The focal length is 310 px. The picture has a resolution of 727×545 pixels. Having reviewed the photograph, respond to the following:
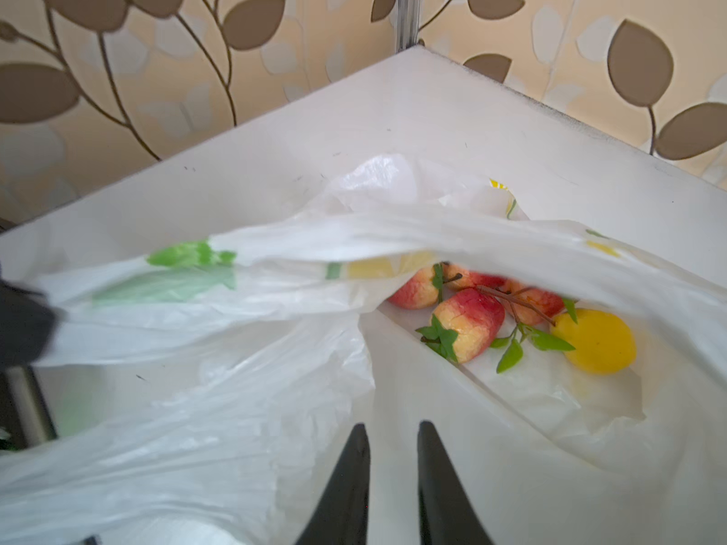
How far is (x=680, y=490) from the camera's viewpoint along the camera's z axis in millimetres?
209

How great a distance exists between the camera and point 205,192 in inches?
15.29

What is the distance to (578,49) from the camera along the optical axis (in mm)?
437

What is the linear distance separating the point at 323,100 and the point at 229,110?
155 millimetres

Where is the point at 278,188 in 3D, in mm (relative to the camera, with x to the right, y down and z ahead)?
(-103, -98, 389)

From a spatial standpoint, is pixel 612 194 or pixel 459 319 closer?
pixel 459 319

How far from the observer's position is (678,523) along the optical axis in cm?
19.9

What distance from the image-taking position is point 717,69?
341 millimetres

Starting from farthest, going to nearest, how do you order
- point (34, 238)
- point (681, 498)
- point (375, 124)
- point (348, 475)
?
point (375, 124)
point (34, 238)
point (681, 498)
point (348, 475)

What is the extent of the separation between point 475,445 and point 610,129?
1.702ft

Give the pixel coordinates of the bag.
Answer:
[230, 377]

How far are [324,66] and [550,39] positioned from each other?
15.45 inches

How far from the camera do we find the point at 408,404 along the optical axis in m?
0.251

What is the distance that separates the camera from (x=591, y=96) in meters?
0.454

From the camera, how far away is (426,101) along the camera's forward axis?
1.634ft

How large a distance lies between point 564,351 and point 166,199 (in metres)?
0.455

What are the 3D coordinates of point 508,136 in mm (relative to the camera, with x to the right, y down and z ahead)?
(222, -194, 443)

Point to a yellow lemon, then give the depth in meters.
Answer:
[600, 339], 0.244 meters

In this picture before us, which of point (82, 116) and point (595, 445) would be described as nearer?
point (595, 445)
